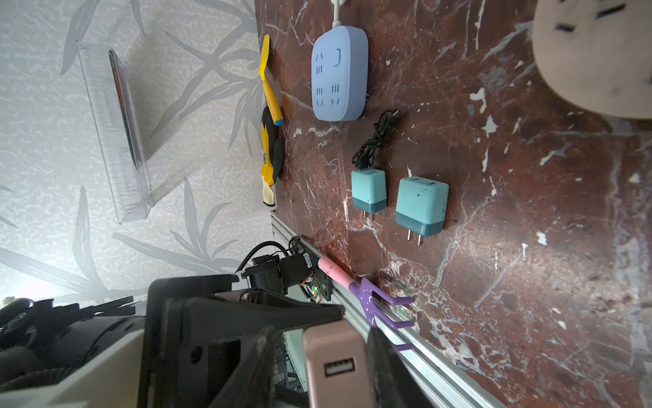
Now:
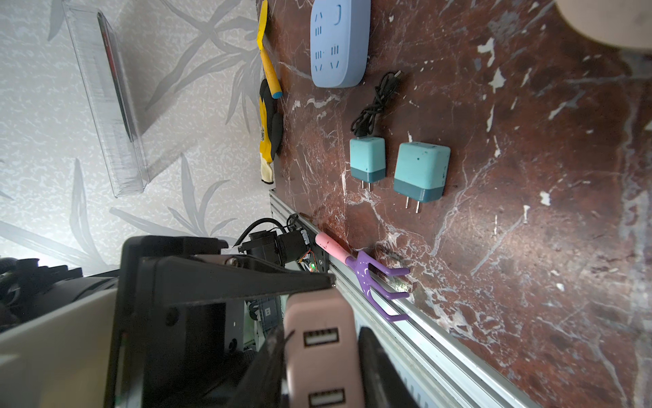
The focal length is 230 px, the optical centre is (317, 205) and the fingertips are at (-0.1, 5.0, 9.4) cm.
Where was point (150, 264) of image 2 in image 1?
[176, 306]
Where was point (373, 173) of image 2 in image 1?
[374, 204]
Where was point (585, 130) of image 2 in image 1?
[574, 177]
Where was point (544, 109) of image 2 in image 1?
[535, 156]
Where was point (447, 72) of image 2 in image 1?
[443, 115]
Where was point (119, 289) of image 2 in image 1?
[146, 331]
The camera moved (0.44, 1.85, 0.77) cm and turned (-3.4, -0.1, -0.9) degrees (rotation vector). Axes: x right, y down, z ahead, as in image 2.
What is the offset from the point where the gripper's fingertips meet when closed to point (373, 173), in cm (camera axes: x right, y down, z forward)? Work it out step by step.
In image 1: (374, 204)
Lens distortion: small, but non-square pixels can throw off triangulation
Depth ≈ 26.5 cm
Right of the camera ≈ 6.4 cm
Down from the camera ≈ -3.5 cm
Offset = (right, down, depth) - fingertips = (6.4, -3.5, 26.5) - (-0.1, 5.0, 9.4) = (6.5, -8.5, 17.1) cm
Between the fingers? no
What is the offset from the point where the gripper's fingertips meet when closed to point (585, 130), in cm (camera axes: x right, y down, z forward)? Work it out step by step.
In image 1: (574, 177)
Lens distortion: small
With the camera's turn undone = (574, 177) rotated by (3.4, 0.1, 0.9) degrees = (578, 167)
Parallax in y = 167 - 130 = 37 px
Pixels from centre = 167 - 205 = -38 px
Depth = (focal length · move down - pixels from centre · move ahead) / parallax = (230 · 1.85 - (-38) · 0.77) / 37 = (425.5 - (-29.26)) / 37 = 454.76 / 37 = 12.3 cm
Right of the camera ≈ 14.4 cm
Down from the camera ≈ -3.8 cm
Offset = (right, down, depth) - fingertips = (14.4, -3.8, 12.3) - (-0.1, 5.0, 9.4) = (14.5, -8.8, 2.9) cm
Between the fingers? no
